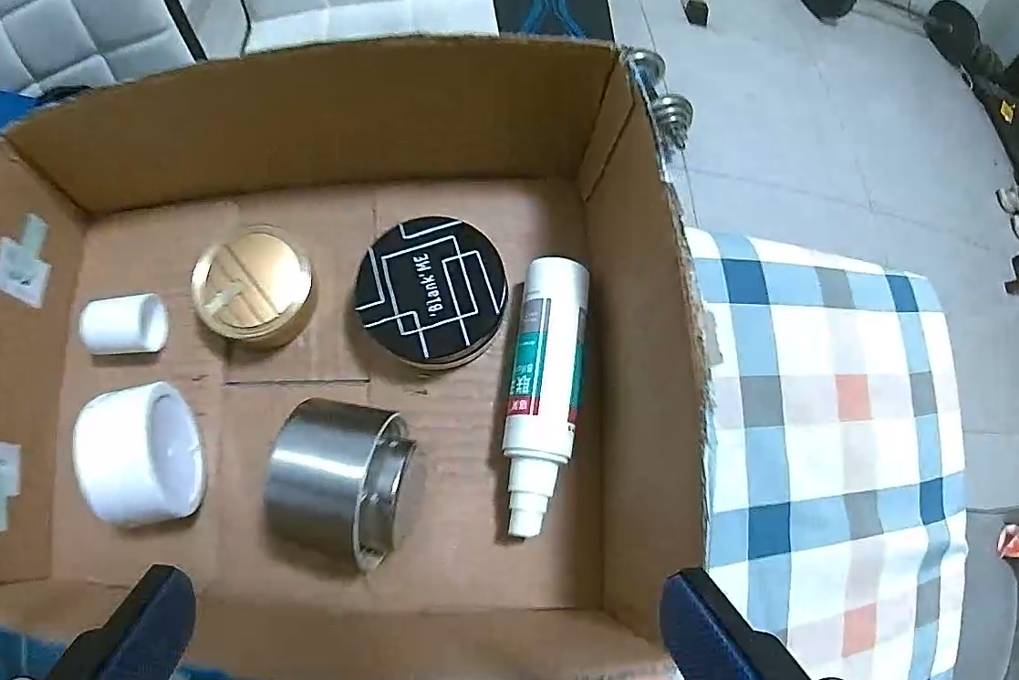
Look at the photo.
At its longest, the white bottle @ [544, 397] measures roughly 13 cm.
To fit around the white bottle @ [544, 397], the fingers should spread 3 cm.
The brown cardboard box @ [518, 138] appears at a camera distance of 26 cm.
